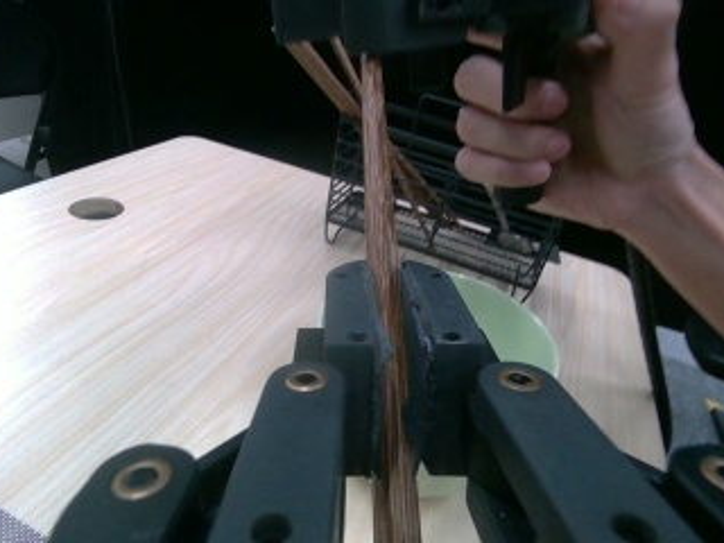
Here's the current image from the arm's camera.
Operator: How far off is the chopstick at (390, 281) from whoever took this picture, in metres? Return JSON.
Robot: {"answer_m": 0.104}
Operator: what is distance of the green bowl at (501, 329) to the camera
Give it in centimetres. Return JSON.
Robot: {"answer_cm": 29.1}
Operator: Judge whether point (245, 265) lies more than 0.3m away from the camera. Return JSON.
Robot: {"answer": true}
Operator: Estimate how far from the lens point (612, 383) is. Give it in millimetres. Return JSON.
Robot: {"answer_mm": 396}
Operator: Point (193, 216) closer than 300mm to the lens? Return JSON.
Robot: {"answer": false}
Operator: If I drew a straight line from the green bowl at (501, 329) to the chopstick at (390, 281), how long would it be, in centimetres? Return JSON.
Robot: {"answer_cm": 20.4}
